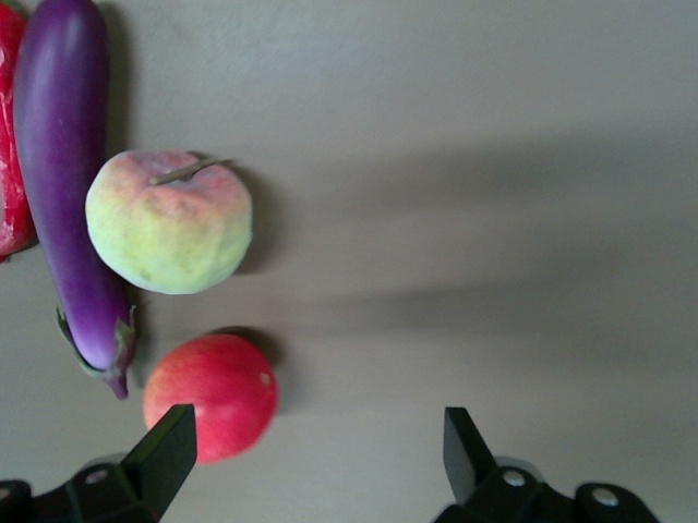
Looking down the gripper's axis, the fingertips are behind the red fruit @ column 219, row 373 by 0.080 m.
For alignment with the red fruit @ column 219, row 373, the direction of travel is left.
